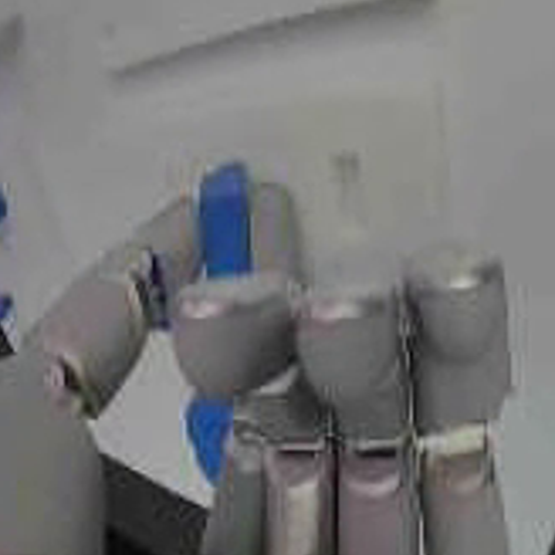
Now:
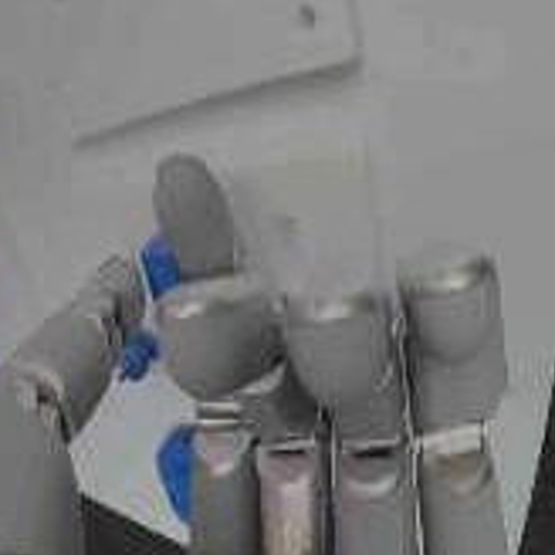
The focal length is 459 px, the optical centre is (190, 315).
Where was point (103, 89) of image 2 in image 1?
[152, 14]
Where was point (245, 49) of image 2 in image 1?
out of view
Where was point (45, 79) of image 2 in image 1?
[85, 7]
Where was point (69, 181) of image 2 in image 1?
[107, 116]
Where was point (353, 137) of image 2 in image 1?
[424, 74]
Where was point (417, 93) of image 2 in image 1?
[493, 32]
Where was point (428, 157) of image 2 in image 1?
[501, 101]
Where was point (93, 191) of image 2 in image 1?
[134, 126]
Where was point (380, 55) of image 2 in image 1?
out of view
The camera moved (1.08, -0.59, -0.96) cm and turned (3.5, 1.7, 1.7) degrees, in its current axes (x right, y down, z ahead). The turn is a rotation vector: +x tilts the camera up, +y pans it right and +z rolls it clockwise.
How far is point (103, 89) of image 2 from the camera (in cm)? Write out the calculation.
In image 1: (152, 14)
Lens distortion: too large to triangulate
Estimated depth ≈ 14.1 cm
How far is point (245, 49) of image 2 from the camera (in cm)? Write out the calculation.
In image 1: out of view, so can't triangulate
Estimated depth ≈ 11.1 cm
